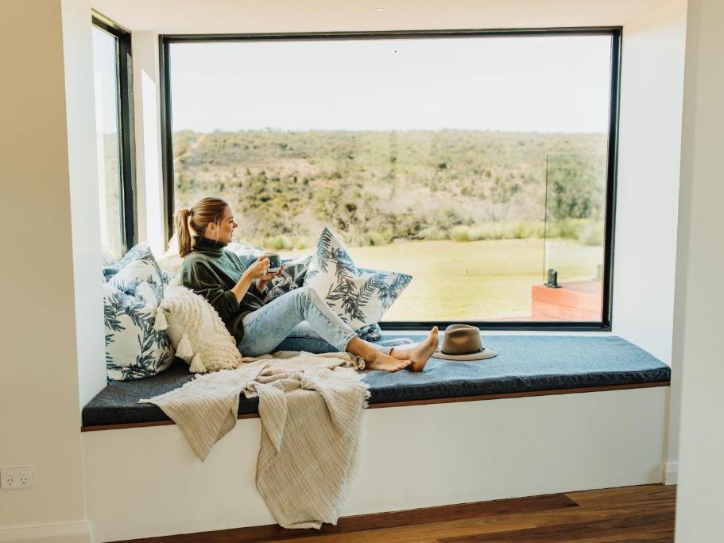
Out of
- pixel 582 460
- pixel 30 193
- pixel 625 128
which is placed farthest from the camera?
pixel 625 128

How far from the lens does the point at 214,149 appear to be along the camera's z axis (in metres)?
4.13

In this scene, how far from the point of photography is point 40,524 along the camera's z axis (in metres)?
2.73

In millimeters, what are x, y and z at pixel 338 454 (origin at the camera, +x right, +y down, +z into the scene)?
(-88, 699, 2932)

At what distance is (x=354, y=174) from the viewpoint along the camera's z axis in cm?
419

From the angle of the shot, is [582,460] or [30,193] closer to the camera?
[30,193]

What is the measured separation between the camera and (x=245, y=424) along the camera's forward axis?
286 cm

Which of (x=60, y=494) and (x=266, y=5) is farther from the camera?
(x=266, y=5)

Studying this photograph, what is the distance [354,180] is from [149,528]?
6.97ft

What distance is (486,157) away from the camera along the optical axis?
13.8 ft

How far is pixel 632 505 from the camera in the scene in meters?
3.16

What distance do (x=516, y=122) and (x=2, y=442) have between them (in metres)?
2.96

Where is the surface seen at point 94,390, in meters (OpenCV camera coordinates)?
(-1.00, 0.45, 2.87)

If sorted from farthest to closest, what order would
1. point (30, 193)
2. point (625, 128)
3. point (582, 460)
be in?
point (625, 128), point (582, 460), point (30, 193)

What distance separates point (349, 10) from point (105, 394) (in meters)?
2.03

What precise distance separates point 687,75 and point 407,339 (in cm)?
172

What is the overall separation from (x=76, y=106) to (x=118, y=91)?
49.0 inches

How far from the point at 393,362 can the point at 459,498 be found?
61cm

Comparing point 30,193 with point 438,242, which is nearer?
point 30,193

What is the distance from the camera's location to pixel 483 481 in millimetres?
3181

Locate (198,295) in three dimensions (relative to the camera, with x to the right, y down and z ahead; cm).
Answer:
(-73, 11, 339)

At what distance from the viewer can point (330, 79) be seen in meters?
4.13

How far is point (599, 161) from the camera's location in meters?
4.19
